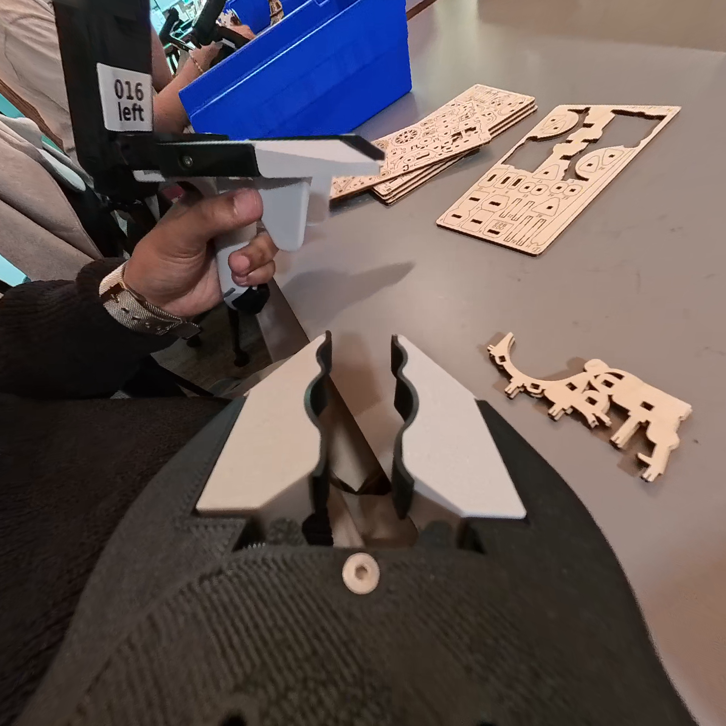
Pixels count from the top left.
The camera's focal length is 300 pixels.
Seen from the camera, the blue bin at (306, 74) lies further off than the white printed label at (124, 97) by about 16.3 cm.
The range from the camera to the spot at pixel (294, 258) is 30.6 cm.
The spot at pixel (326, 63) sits 34.6 cm from the camera.
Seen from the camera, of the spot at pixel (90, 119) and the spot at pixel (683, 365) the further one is the spot at pixel (90, 119).
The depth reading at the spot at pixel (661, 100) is 23.6 cm.
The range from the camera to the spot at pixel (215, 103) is 32.6 cm.
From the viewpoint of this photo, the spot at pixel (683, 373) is 14.1 cm away.
